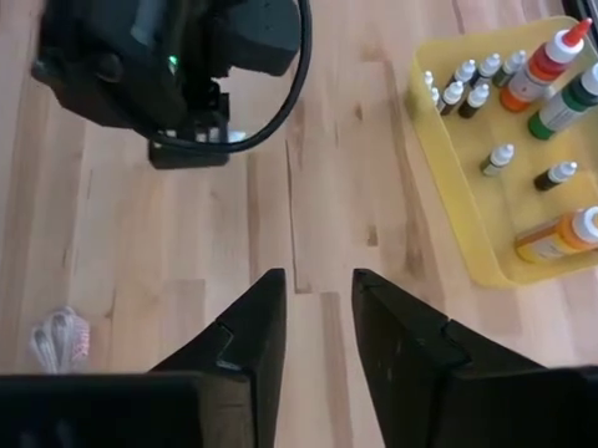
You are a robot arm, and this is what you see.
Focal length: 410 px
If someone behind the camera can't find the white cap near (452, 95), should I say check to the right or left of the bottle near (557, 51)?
left
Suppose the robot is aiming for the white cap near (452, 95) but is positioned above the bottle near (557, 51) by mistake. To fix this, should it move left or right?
left
